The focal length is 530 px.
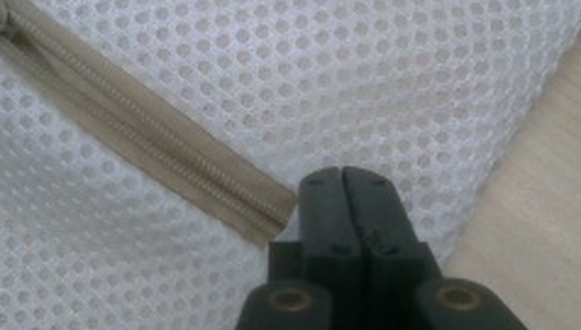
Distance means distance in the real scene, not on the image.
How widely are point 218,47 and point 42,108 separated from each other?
0.04 metres

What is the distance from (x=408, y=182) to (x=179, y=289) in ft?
0.15

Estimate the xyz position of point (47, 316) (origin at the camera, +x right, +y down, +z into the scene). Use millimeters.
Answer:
(-45, 28, 98)

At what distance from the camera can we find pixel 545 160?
11.5cm

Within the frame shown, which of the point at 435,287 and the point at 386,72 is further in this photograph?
the point at 386,72

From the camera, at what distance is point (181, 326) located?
93 millimetres

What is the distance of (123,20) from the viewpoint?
124 mm

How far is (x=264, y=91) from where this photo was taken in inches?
4.42

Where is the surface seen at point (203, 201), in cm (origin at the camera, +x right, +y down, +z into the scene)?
(-1.6, 0.7, 9.7)

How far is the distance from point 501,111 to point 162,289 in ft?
0.26

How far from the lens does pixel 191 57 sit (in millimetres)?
121

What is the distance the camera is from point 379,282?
0.07 meters

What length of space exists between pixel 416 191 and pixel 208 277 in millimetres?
42

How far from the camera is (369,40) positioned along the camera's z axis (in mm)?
118

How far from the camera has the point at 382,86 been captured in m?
0.12

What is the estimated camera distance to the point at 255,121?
0.346ft

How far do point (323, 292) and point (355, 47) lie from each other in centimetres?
6.7

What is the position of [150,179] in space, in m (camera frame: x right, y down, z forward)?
(-0.026, 0.003, 0.098)

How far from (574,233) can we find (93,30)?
0.382ft

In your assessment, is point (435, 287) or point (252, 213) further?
point (252, 213)

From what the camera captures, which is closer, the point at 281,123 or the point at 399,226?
the point at 399,226
